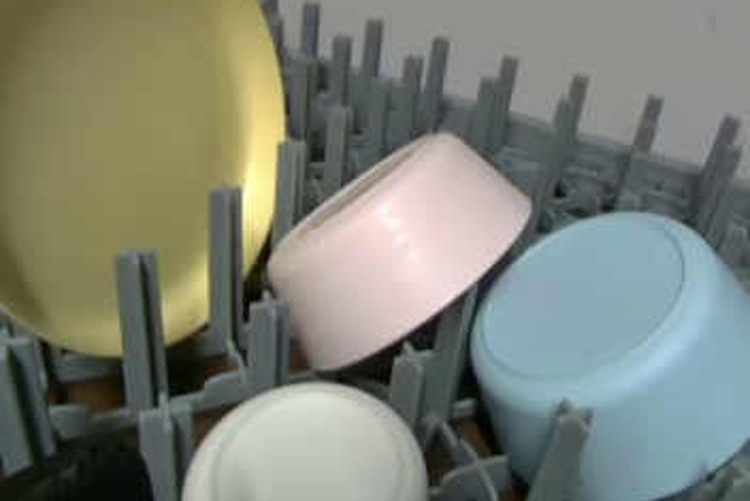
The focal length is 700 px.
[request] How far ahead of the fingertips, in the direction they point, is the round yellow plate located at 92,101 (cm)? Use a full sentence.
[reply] In the pointing direction, the distance still to close between the jaws and the round yellow plate located at 92,101 is 19.6 centimetres.
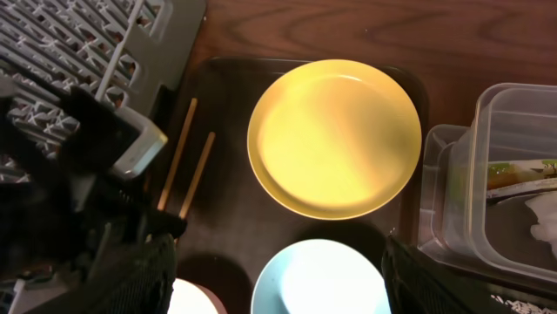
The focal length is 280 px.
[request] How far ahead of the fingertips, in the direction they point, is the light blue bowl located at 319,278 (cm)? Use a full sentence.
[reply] In the pointing direction, the distance still to close between the jaws and the light blue bowl located at 319,278 is 13.2 centimetres.
